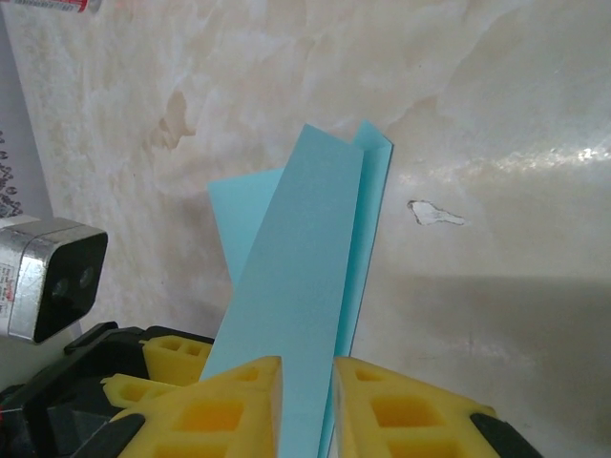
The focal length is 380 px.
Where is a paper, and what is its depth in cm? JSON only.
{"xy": [293, 304], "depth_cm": 11.7}
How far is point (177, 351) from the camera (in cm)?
18.7
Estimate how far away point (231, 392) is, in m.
0.07
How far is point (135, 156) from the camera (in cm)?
26.8
